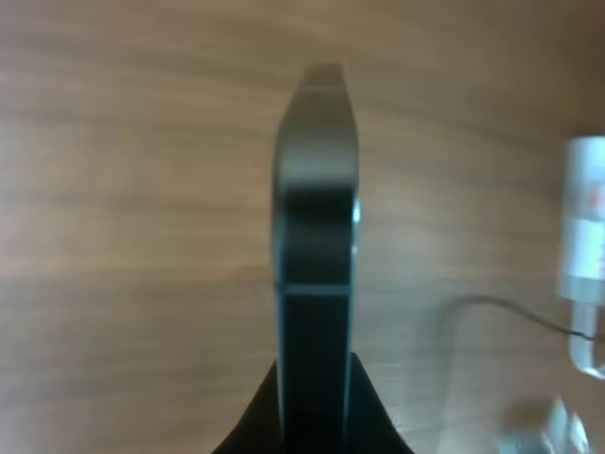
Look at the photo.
Camera distance of the surface at <158, 24>? Tell me briefly.
Its depth is about 29.6 centimeters.
Please tell me the depth of the surface at <383, 135> as seen from the camera. Tell me briefly.
Close to 37.7 centimeters.
Give me the direct distance from the surface at <383, 135> to the surface at <450, 116>. Tell me briefly.
That's roughly 8.6 centimeters.
